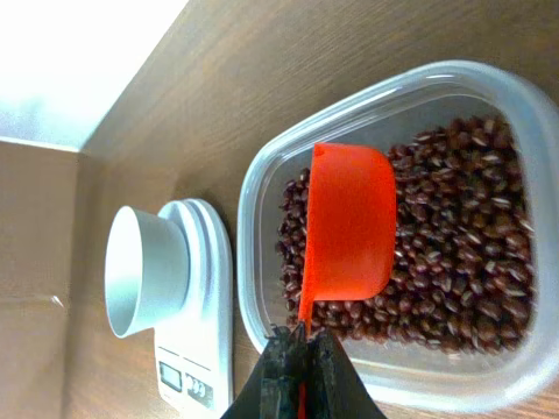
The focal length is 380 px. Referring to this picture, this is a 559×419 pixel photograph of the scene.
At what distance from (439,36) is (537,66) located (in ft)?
0.200

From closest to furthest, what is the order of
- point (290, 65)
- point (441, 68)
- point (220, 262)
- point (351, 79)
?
1. point (441, 68)
2. point (351, 79)
3. point (290, 65)
4. point (220, 262)

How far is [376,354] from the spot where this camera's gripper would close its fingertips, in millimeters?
80

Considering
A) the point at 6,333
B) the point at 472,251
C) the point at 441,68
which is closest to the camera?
the point at 441,68

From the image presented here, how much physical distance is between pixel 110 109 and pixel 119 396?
58.1cm

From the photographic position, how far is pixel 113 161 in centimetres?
79.1

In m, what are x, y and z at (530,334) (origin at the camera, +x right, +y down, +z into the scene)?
(0.068, 0.034, 0.096)

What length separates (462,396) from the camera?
0.110 meters

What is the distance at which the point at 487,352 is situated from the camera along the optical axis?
133 millimetres

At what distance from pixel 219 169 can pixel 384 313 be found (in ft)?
0.923

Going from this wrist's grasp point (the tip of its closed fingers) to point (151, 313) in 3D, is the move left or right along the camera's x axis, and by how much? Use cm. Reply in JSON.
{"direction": "left", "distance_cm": 11.6}

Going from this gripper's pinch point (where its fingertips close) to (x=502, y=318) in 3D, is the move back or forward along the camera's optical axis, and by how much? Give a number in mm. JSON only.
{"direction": "forward", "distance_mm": 37}

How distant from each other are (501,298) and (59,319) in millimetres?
1166

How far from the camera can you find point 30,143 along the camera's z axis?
107.8 centimetres

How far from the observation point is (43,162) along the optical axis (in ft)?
3.581

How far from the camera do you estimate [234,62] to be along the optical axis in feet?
1.333

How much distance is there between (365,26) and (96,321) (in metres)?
0.778

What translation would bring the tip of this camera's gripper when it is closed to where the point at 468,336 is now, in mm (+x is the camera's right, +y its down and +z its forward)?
(65, 15, 45)

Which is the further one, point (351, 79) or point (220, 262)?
point (220, 262)

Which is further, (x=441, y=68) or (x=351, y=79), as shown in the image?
(x=351, y=79)

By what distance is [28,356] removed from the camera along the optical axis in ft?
3.300

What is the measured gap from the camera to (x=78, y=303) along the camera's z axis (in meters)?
0.955

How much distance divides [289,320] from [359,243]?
0.359ft

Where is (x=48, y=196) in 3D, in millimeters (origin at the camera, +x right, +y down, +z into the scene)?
(-629, -37, 1085)

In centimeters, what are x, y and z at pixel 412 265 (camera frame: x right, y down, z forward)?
(6.0, 2.5, 16.4)

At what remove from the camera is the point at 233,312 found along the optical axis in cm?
36.0

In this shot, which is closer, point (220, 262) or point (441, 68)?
point (441, 68)
